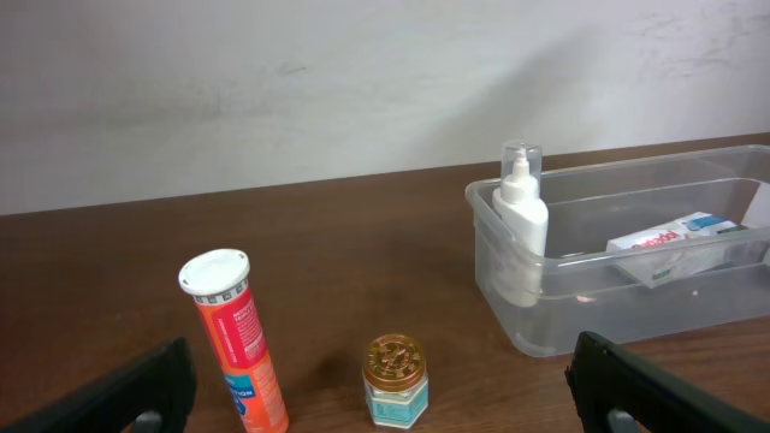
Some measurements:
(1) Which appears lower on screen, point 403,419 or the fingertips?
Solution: point 403,419
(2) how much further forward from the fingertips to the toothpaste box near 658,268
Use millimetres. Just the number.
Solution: 145
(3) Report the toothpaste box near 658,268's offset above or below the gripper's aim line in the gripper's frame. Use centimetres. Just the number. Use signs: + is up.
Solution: -7.1
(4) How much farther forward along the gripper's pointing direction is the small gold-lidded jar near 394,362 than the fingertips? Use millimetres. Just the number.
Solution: 107
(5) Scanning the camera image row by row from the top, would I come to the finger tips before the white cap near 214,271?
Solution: no
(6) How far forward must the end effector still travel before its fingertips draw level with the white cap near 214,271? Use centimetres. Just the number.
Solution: 9.3
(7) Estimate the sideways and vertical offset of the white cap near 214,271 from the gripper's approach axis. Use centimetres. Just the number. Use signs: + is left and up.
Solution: +8.5, -3.8
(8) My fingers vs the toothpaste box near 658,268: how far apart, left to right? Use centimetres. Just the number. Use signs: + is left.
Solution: -18.1
